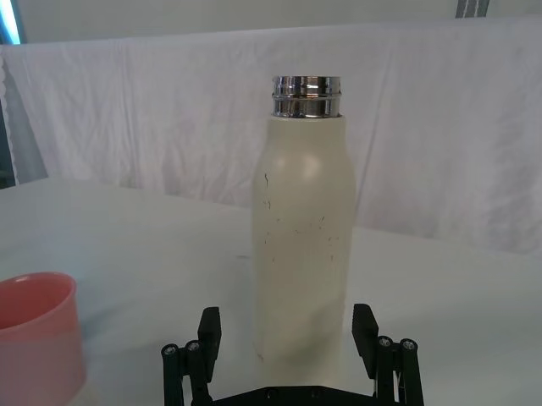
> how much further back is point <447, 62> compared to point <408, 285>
3.2 in
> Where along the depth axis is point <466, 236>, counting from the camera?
21.0 in
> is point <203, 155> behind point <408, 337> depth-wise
yes
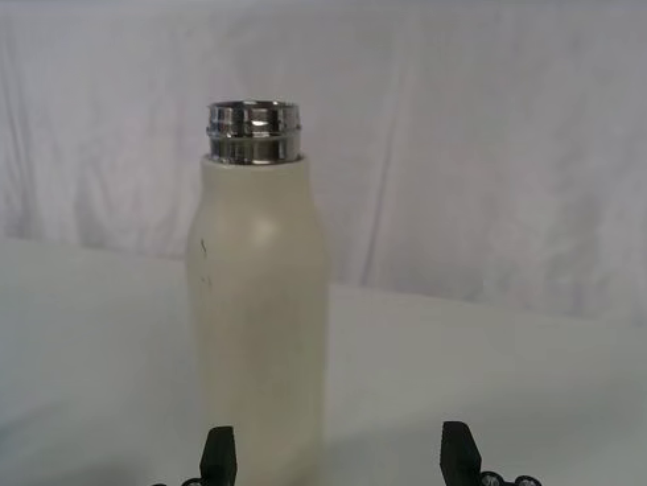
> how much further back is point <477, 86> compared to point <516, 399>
5.7 in
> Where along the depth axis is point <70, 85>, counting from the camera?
26.9 in
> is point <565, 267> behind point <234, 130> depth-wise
yes
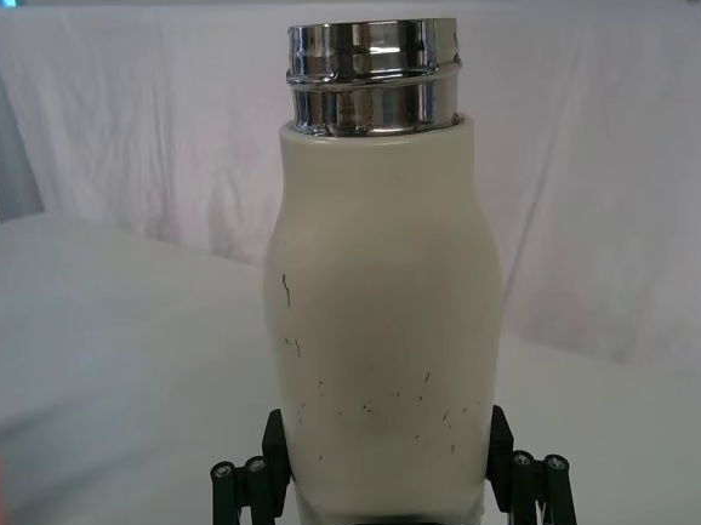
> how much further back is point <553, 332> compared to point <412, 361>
15.4 in
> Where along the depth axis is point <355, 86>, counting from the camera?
4.0 in
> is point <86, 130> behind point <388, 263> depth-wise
yes
